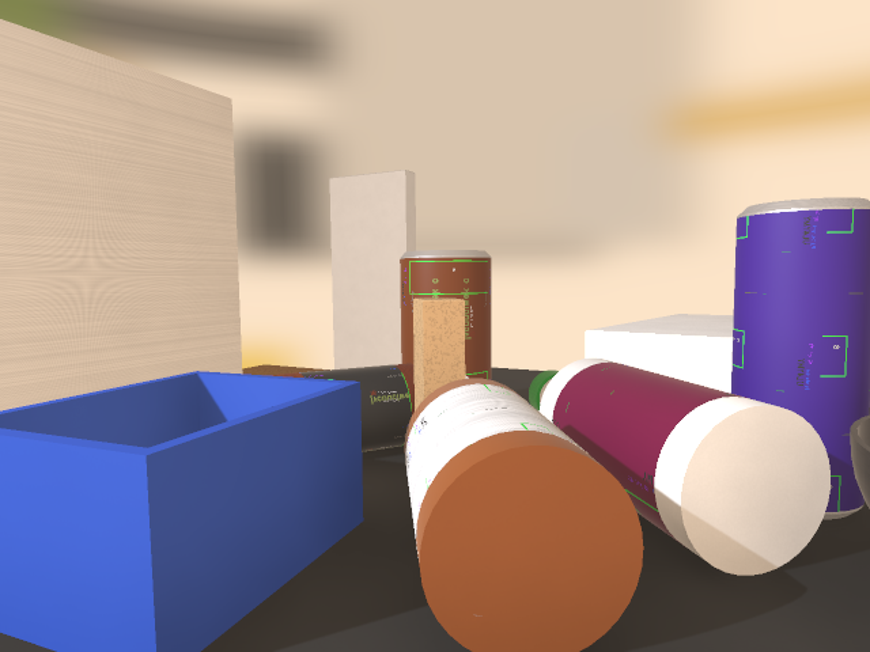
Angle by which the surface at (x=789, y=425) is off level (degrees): 90
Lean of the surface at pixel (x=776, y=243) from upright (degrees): 0
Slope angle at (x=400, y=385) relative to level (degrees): 49
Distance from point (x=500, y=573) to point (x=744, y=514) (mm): 99
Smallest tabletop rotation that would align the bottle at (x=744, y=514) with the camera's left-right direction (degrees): 78
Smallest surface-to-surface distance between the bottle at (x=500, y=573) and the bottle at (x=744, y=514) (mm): 20
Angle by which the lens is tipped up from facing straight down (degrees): 85
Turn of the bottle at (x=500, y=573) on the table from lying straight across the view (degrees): 85
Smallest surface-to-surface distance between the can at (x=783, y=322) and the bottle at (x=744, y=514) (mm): 11
